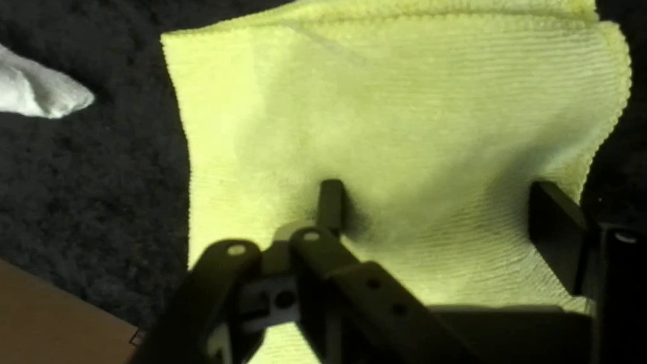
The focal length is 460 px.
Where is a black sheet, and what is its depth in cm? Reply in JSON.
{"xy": [68, 186], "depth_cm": 20.7}
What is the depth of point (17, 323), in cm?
56.8
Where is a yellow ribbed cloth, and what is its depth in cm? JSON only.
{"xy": [430, 89], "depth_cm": 13.8}
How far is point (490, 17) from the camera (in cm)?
12.8
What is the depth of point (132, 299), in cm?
23.2
